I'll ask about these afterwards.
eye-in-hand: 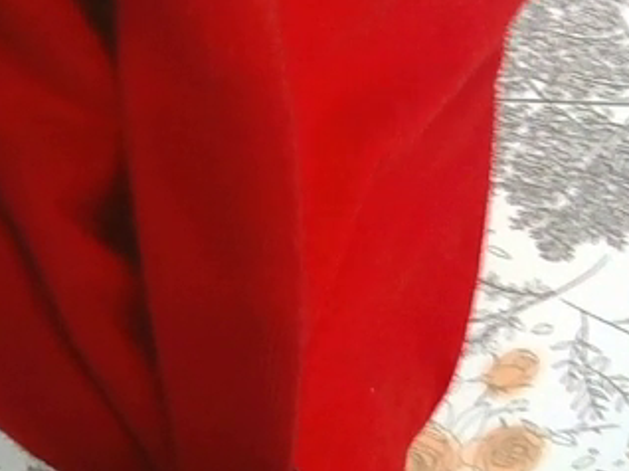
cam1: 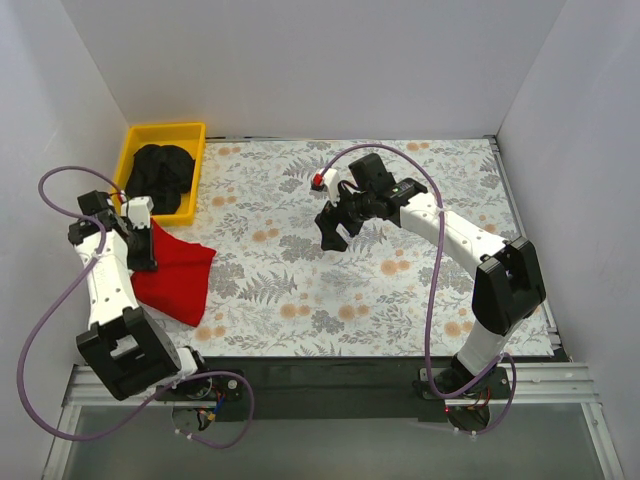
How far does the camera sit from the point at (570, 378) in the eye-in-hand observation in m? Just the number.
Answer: 0.318
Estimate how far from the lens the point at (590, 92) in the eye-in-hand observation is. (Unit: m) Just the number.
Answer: 0.278
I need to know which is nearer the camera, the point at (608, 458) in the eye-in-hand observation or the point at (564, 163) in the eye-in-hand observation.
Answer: point at (564, 163) in the eye-in-hand observation
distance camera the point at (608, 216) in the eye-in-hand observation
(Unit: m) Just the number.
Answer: 0.296
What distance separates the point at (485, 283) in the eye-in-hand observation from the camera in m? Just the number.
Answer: 0.298
